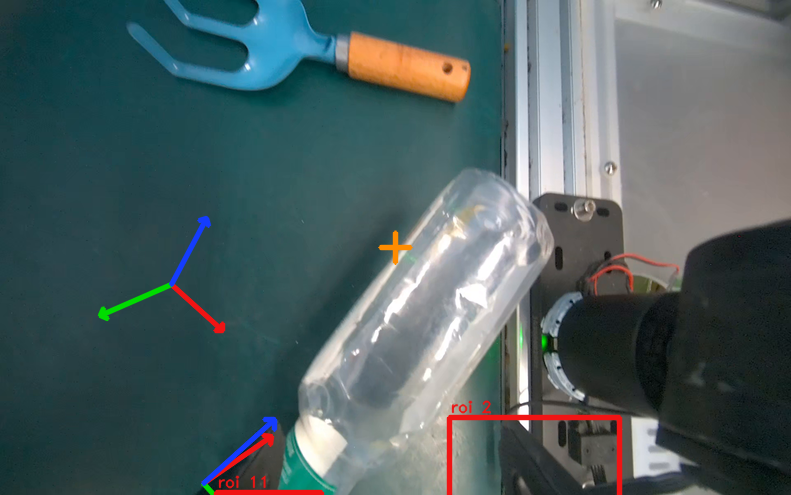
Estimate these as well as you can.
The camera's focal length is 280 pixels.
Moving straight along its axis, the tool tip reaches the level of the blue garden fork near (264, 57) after 15.2 centimeters.
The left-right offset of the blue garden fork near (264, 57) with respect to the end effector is 7.7 centimeters to the left.
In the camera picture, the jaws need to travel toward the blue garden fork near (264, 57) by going up.
